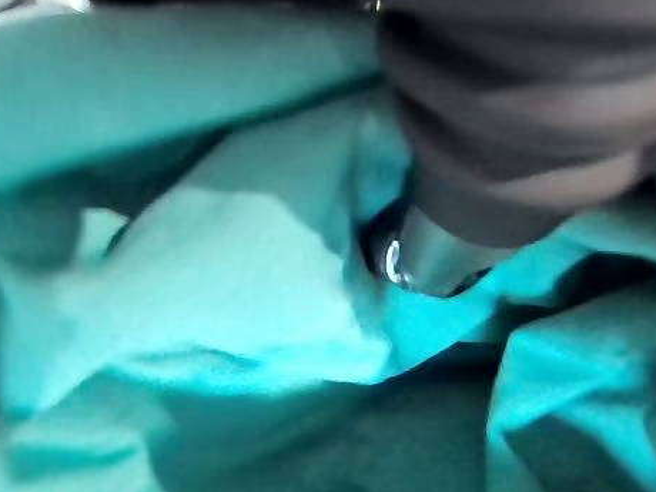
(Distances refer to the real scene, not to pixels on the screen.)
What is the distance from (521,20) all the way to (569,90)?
12 millimetres

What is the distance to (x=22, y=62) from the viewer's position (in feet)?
0.321

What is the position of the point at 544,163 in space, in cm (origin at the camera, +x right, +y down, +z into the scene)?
(3.4, -1.3, 7.5)

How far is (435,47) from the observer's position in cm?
6.9

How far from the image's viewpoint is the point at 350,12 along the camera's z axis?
0.302ft

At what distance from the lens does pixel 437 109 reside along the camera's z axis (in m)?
0.074

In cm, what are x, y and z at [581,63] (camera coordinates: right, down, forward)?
(2.9, -2.1, 5.5)

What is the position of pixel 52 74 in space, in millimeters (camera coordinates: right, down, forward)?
(-64, -40, 98)

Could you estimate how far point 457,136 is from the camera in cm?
7.4

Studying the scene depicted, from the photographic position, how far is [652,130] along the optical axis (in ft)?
0.226

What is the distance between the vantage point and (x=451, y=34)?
0.212ft

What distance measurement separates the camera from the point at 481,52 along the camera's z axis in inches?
2.44

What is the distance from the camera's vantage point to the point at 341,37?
92 millimetres
